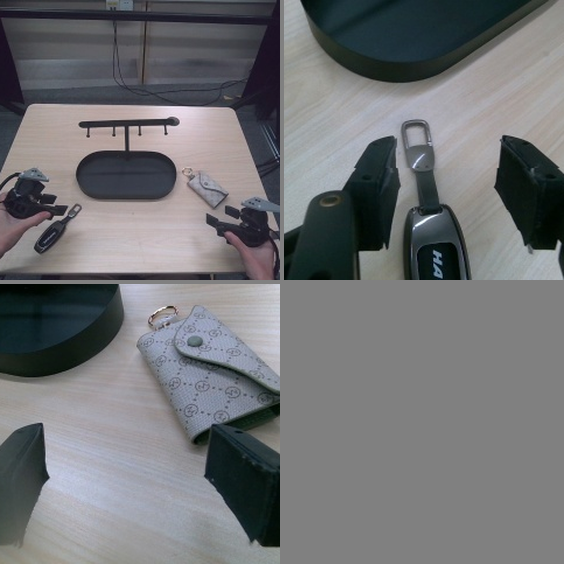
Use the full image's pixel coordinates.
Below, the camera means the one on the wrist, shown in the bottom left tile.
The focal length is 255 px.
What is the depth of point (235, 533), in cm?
13.0
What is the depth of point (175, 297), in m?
0.26
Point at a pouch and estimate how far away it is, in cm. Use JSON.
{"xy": [211, 372], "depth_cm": 16.3}
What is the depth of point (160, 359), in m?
0.18
